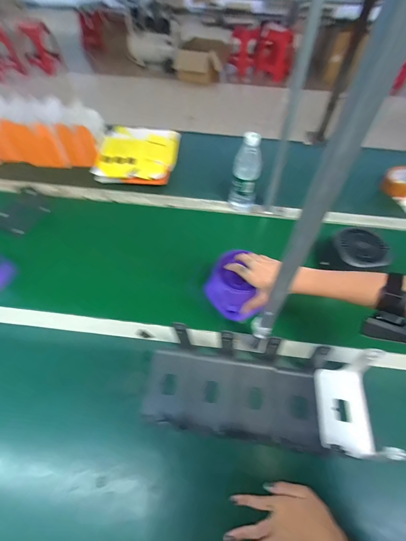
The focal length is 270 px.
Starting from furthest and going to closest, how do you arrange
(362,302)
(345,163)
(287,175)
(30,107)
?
(287,175) > (345,163) > (30,107) > (362,302)

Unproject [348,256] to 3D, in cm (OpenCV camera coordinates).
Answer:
(34.2, -3.4, 64.0)

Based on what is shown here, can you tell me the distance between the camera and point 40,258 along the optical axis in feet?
2.462

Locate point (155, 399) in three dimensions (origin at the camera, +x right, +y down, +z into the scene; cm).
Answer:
(-9.1, 25.0, 52.9)

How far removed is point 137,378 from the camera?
1.803 ft

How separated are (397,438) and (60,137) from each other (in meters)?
1.175

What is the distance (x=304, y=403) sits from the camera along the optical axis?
541 millimetres

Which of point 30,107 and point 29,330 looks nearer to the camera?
point 29,330

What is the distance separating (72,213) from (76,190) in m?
0.197

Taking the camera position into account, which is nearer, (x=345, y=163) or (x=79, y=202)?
(x=79, y=202)

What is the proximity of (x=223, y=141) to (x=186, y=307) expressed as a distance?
70.1 centimetres

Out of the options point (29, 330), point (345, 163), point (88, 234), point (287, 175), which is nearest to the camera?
point (29, 330)

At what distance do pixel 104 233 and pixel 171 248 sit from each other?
0.193m

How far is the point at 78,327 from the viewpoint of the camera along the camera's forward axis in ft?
2.038

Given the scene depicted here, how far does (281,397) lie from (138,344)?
1.030ft

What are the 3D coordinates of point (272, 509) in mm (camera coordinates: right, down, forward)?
(110, 378, 431)

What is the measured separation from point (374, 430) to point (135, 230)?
71.0 centimetres

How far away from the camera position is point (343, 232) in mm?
702

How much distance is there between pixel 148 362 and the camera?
1.872 feet

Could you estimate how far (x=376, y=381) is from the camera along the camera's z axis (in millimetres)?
567

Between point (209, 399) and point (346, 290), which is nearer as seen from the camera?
point (346, 290)

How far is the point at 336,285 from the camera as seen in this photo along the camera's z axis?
45.2cm

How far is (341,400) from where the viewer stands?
0.544 meters
